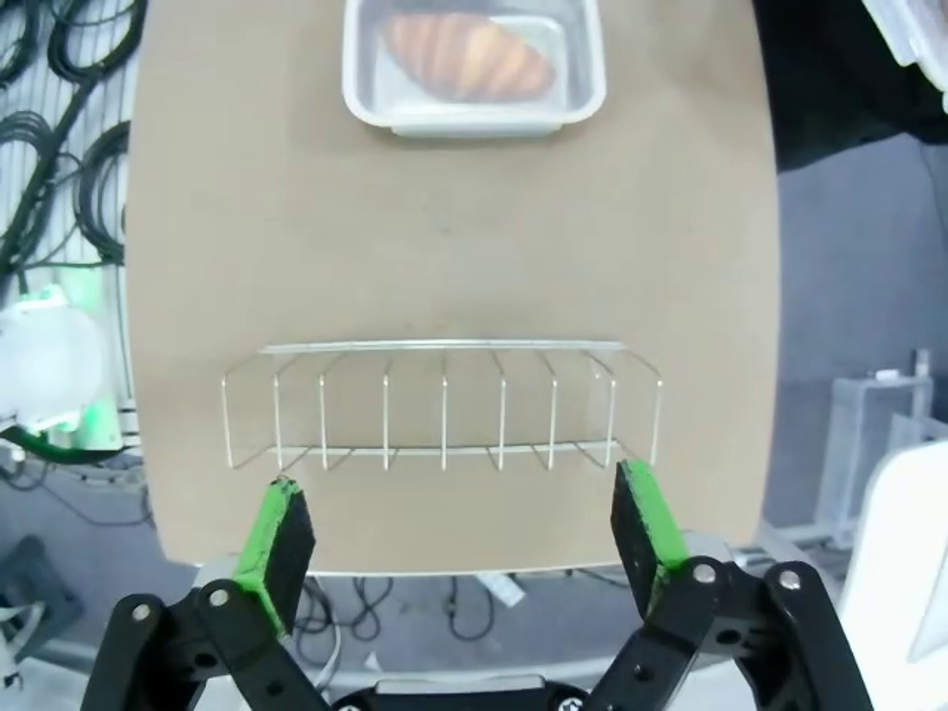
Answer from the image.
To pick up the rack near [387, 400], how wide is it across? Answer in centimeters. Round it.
11cm, roughly.
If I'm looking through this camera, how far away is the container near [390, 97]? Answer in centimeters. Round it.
The camera is 42cm from the container near [390, 97].
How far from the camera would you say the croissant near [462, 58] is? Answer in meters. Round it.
Roughly 0.42m from the viewpoint.
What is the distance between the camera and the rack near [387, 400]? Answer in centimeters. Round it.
44cm.
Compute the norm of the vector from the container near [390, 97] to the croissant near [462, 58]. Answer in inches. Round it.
About 3in apart.
